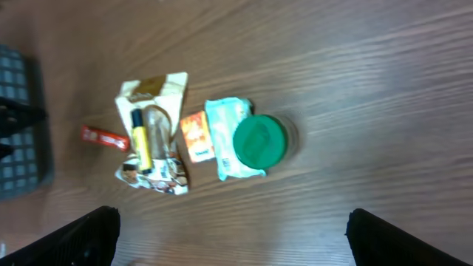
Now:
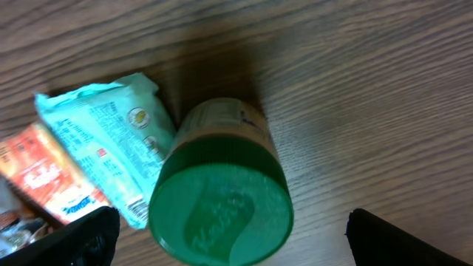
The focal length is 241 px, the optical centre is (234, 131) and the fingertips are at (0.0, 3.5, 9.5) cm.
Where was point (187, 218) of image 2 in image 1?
[245, 139]
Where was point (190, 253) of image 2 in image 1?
[244, 158]
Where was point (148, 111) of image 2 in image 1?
[245, 112]
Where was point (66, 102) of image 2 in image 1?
[216, 104]
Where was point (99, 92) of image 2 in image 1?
[229, 101]
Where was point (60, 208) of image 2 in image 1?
[194, 152]
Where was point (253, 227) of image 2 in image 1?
[269, 148]
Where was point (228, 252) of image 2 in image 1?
[257, 159]
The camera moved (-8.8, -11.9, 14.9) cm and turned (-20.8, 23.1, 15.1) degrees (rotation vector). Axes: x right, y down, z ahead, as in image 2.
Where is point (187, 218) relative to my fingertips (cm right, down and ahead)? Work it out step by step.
Match in image 1: (245, 139)
Lens distortion: small
Corrected for the turn = (245, 139) rotated by (20.8, -23.1, -15.1) degrees = (131, 56)
Shift in y = 56 - 218 = -162 px
Pixels from centre = 56 - 131 = -75 px
Depth = (focal length × move down - pixels from centre × move ahead) / shift = (241 × (-11.9) - (-75) × 14.9) / (-162) = (-2867.9 - (-1117.5)) / (-162) = -1750.4 / (-162) = 10.8 cm
Right of the camera = (x - centre x) × depth / focal length = (187 - 234) × 10.8 / 241 = -2.1 cm
Down from the camera = (y - centre y) × depth / focal length = (218 - 131) × 10.8 / 241 = 3.9 cm
Offset = (right, down, depth) - fingertips = (-2.1, 3.9, 10.8) - (0.0, 3.5, 9.5) = (-2.1, 0.4, 1.3) cm
Between the fingers? maybe
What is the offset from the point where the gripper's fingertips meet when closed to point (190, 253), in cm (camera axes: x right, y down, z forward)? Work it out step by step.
Match in image 1: (244, 158)
Lens distortion: small
Corrected for the turn = (244, 158) rotated by (20.8, -23.1, -15.1) degrees = (137, 78)
Shift in y = 78 - 253 = -175 px
Pixels from centre = 78 - 131 = -53 px
Depth = (focal length × move down - pixels from centre × move ahead) / shift = (241 × (-11.9) - (-53) × 14.9) / (-175) = (-2867.9 - (-789.7)) / (-175) = -2078.2 / (-175) = 11.9 cm
Right of the camera = (x - centre x) × depth / focal length = (190 - 234) × 11.9 / 241 = -2.2 cm
Down from the camera = (y - centre y) × depth / focal length = (253 - 131) × 11.9 / 241 = 6.0 cm
Offset = (right, down, depth) - fingertips = (-2.2, 6.0, 11.9) - (0.0, 3.5, 9.5) = (-2.2, 2.5, 2.4) cm
Between the fingers? no
